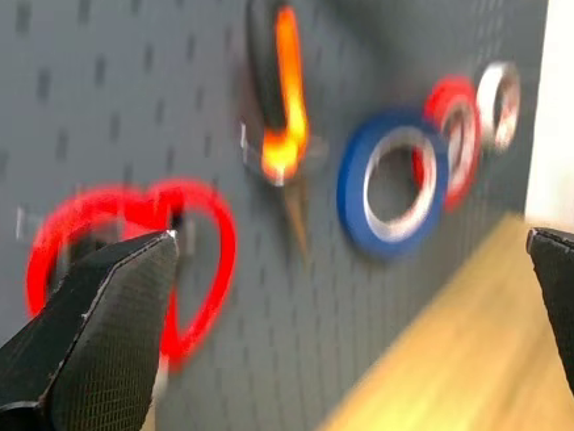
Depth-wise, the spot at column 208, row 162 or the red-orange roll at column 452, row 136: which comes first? the spot at column 208, row 162
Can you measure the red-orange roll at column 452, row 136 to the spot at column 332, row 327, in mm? Close to 202 mm.
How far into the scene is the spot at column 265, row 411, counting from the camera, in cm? Looks like 36.8 cm.
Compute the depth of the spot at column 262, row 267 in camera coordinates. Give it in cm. Approximately 31.8 cm.
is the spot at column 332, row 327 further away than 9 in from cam yes
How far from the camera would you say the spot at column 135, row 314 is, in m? Maybe 0.084 m.
